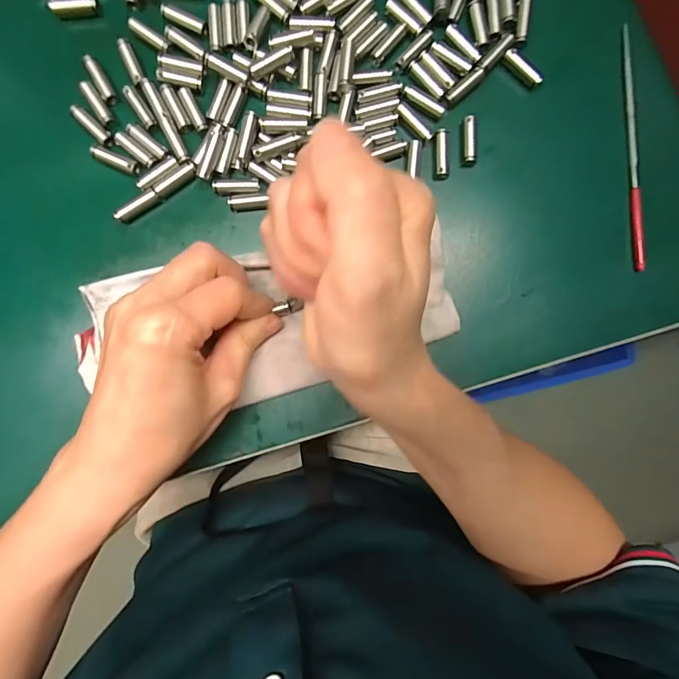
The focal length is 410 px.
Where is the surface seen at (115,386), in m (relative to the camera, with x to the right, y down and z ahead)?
(-0.091, 0.019, 0.169)

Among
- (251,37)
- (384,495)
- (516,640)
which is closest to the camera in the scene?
(516,640)

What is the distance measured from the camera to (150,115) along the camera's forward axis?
224mm

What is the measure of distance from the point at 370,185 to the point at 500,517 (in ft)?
0.581

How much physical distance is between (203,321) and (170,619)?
14.3cm

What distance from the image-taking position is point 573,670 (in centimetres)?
16.1

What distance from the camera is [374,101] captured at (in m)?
0.226

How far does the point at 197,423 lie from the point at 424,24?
239mm

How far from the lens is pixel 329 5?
8.91 inches

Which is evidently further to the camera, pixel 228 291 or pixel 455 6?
pixel 455 6

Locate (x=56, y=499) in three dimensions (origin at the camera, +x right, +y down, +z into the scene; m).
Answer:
(-0.122, 0.069, 0.179)

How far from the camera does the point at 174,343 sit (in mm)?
163

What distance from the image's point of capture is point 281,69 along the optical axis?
0.224 metres

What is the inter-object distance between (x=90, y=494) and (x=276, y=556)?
0.362ft

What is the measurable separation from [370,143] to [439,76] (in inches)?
2.24

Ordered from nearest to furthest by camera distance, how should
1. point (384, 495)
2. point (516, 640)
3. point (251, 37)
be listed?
point (516, 640)
point (251, 37)
point (384, 495)

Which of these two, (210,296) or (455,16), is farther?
(455,16)

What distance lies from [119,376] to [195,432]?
0.129 ft

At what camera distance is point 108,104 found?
0.227m

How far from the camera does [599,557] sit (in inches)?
8.84

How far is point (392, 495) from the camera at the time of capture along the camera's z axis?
1.090 feet

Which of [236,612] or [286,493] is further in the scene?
[286,493]

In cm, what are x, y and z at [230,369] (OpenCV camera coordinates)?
(-5.1, 1.4, 19.6)
